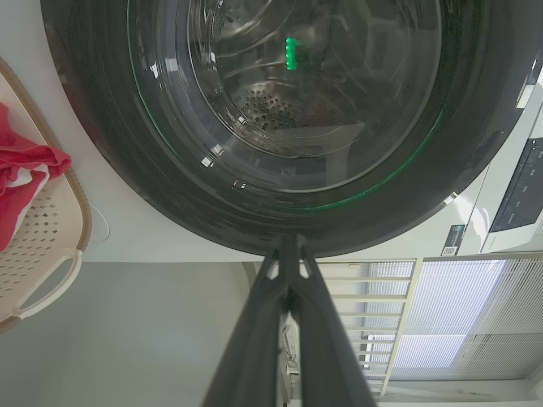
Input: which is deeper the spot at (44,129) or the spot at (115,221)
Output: the spot at (115,221)
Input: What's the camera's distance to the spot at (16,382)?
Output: 44 centimeters
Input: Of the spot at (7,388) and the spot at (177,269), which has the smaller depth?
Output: the spot at (7,388)
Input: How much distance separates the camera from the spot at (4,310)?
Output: 34 centimeters
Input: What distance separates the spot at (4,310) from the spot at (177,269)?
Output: 65 centimeters
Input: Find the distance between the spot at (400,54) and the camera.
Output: 31 centimeters
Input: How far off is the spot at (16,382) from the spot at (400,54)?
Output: 75 centimeters
